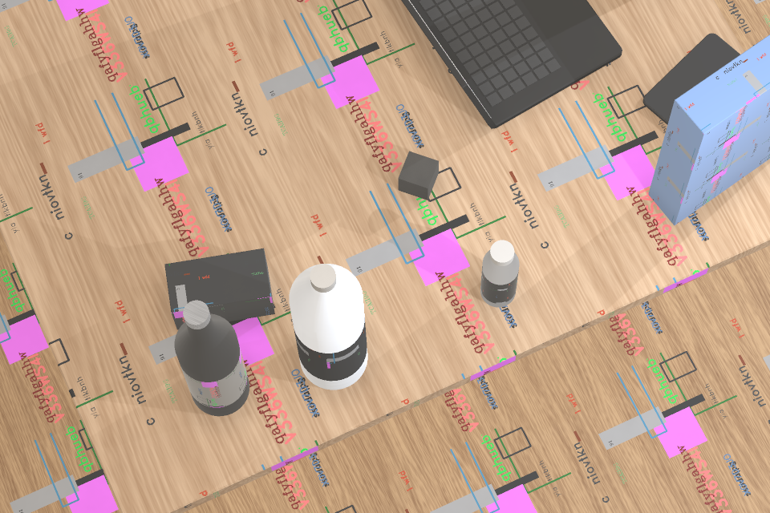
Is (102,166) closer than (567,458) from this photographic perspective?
Yes

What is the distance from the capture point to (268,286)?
2.58 meters

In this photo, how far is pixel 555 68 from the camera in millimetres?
2748

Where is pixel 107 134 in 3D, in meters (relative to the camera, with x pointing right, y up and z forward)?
(-0.375, 0.165, 2.740)

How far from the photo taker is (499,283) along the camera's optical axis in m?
2.56

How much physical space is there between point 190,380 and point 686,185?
66.6 centimetres

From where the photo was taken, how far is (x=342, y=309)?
2375 millimetres

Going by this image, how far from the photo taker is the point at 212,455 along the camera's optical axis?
2.58 m

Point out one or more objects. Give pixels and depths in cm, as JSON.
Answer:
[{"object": "bottle", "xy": [329, 325], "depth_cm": 238.3}, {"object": "box", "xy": [222, 285], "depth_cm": 258.6}]

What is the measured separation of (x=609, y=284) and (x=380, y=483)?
2.424ft

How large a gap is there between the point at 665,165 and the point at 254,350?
579 millimetres

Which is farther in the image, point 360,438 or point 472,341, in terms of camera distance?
point 360,438

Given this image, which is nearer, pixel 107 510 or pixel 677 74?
pixel 677 74

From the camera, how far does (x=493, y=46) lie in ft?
9.06

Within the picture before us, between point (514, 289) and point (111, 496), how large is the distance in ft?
3.08

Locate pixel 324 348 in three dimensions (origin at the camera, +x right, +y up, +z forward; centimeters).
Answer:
(-7.3, -11.1, 244.5)

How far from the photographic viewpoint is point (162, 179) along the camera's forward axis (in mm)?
2715

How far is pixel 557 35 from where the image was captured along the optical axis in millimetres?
2767
